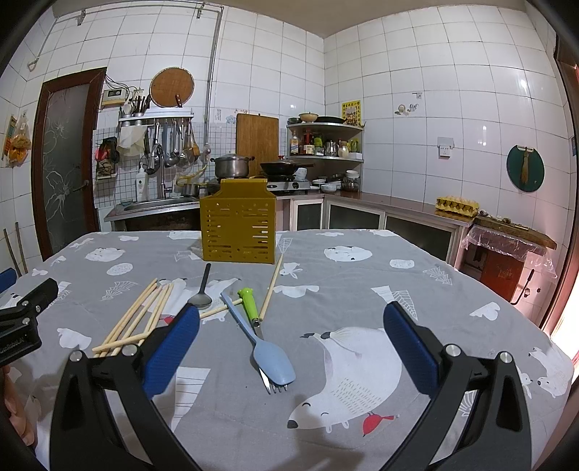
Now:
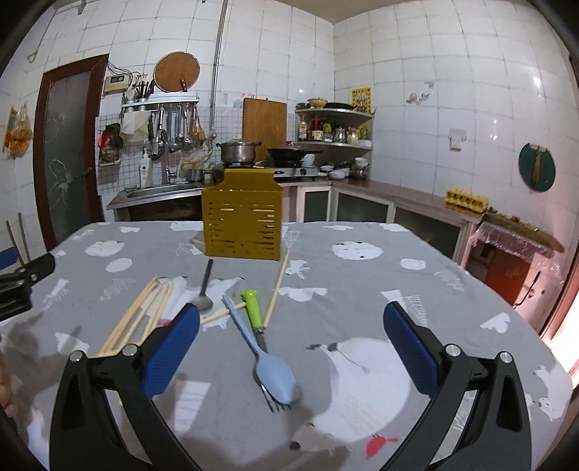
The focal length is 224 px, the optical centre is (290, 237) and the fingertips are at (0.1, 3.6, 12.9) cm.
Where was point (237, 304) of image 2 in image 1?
[235, 300]
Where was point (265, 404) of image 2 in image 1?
[263, 386]
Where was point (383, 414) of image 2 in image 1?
[377, 394]
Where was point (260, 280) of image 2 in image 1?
[256, 281]
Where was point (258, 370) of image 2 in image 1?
[255, 356]
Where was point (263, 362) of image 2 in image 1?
[260, 349]
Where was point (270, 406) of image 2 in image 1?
[267, 388]
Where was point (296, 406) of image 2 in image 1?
[292, 387]
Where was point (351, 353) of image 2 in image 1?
[343, 340]
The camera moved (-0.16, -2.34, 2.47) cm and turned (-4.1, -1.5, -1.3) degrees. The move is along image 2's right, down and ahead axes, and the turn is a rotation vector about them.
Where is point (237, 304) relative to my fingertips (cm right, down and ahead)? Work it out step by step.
Match in image 1: (235, 300)
Lens distortion: small
Without the rotation = (235, 300) rotated by (4.1, 1.5, 1.3) degrees = (241, 282)
Shift in y = 282 - 304 = -22 px
Pixels from centre = 282 - 237 = 45 px
Depth = (focal length * move down - pixels from centre * move ahead) / shift = (224 * (-2.34) - 45 * 2.47) / (-22) = (-524.16 - 111.15) / (-22) = -635.31 / (-22) = 28.9 cm
Right of the camera ≈ -7.1 cm
Down from the camera ≈ 9.0 cm
Offset = (right, down, depth) - fingertips = (-7.1, 9.0, 28.9) - (0.1, 3.6, 12.9) = (-7.2, 5.4, 16.0) cm
Between the fingers? no
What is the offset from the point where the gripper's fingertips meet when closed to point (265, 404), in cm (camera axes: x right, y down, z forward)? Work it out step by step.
Match in image 1: (263, 386)
Lens distortion: too large to triangulate
Depth by eye ≈ 15.6 cm
Right of the camera ≈ -2.2 cm
Down from the camera ≈ 14.7 cm
Offset = (right, down, depth) - fingertips = (-2.2, 14.7, 15.6) - (0.1, 3.6, 12.9) = (-2.3, 11.1, 2.7) cm
Between the fingers? no
